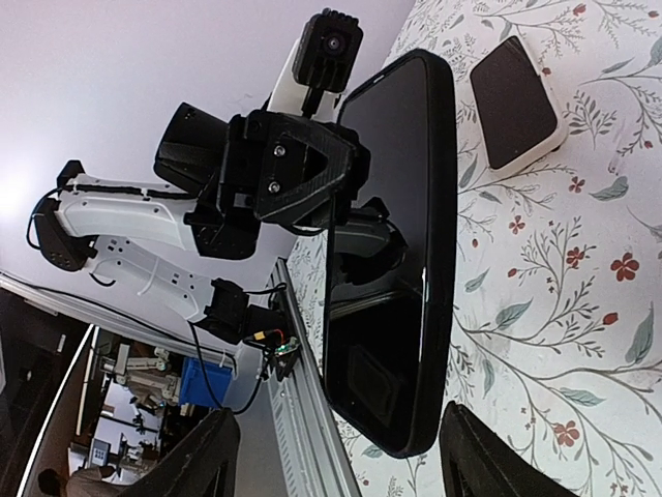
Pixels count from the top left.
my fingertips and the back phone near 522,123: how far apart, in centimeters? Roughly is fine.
25
